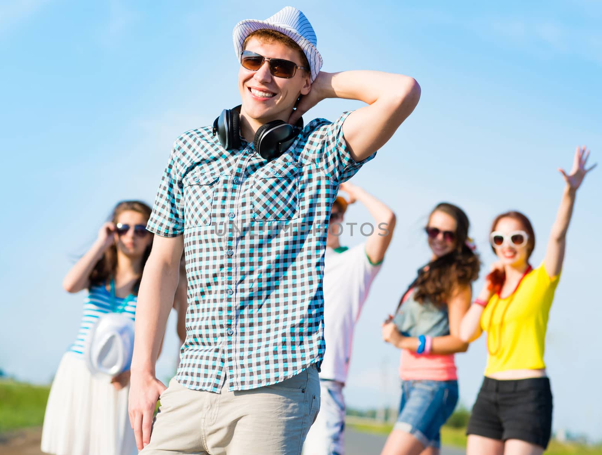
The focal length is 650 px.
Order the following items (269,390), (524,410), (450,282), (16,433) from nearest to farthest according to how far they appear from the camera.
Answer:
1. (269,390)
2. (524,410)
3. (450,282)
4. (16,433)

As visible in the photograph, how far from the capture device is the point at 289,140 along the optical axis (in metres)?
2.43

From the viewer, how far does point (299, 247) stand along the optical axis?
2287 millimetres

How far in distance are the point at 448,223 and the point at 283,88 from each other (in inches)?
142

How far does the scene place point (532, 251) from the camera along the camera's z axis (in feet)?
17.6

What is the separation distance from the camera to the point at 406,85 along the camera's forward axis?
2.39 metres

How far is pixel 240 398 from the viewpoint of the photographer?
216 cm

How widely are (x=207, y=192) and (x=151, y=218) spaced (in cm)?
31

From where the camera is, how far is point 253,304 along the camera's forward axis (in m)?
2.24

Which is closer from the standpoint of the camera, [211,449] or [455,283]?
[211,449]

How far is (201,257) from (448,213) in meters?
3.93

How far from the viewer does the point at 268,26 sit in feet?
8.43

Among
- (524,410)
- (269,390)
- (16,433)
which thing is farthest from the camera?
(16,433)

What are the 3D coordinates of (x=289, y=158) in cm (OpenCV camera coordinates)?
(-4, -25, 240)

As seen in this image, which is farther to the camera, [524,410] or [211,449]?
[524,410]

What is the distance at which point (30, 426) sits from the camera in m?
11.6

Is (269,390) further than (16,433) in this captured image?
No

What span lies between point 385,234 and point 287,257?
3082 mm

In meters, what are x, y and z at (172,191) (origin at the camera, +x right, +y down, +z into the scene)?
(-0.50, -0.14, 2.53)

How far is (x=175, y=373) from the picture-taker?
2353 millimetres

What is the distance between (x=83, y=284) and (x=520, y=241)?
3534 millimetres

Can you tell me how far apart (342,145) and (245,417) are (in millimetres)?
1006

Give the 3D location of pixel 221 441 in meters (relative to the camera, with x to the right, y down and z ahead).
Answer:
(-0.27, 0.71, 2.17)
